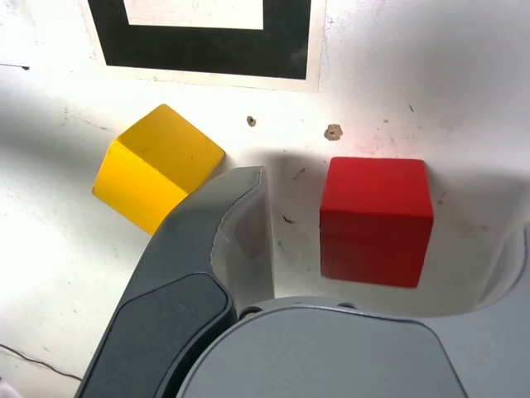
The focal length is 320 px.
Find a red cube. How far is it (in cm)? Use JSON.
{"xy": [376, 207], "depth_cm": 11.9}
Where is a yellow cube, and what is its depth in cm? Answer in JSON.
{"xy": [162, 157], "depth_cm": 14.0}
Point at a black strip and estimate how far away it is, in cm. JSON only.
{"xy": [273, 51], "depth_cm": 13.2}
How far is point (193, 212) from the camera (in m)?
0.09
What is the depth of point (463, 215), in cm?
15.2
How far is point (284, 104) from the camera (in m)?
0.14
